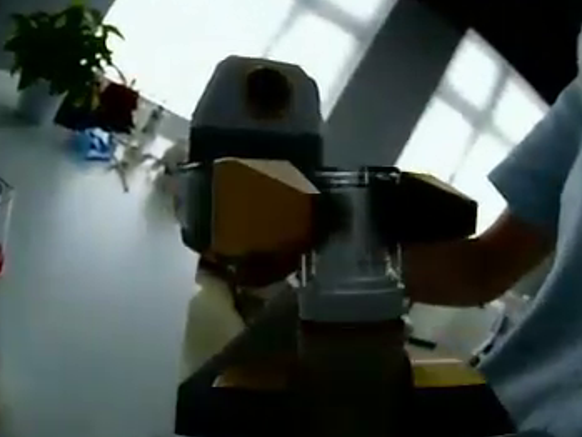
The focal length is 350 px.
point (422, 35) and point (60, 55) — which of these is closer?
point (60, 55)

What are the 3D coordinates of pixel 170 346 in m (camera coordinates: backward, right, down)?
(-0.360, -0.136, 0.141)

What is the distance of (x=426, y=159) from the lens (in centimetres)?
264.1

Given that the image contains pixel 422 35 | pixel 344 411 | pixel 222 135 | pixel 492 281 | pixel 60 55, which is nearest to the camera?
pixel 344 411

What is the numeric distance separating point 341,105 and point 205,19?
112.9 cm

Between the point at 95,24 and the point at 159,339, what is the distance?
2.995 feet

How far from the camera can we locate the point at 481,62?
2543mm

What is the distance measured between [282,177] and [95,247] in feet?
1.559

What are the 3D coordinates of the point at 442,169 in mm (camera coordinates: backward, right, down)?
(-2701, 1244, -403)

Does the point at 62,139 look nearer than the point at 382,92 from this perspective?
Yes

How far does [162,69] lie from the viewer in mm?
2061

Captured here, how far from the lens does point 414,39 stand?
237.4 cm

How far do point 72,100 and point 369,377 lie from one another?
3.507 feet

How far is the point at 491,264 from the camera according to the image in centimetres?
33.5

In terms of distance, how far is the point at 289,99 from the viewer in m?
0.188

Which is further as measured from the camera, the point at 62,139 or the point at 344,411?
the point at 62,139

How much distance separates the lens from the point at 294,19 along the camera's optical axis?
2168mm

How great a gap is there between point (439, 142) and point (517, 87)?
44.38 inches

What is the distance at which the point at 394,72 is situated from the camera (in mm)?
2409

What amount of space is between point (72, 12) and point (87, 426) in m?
1.005

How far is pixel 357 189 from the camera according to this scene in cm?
9.2

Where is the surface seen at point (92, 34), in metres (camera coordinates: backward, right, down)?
(-0.779, -0.577, -0.498)

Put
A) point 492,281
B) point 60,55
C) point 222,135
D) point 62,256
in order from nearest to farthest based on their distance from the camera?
point 222,135 → point 492,281 → point 62,256 → point 60,55
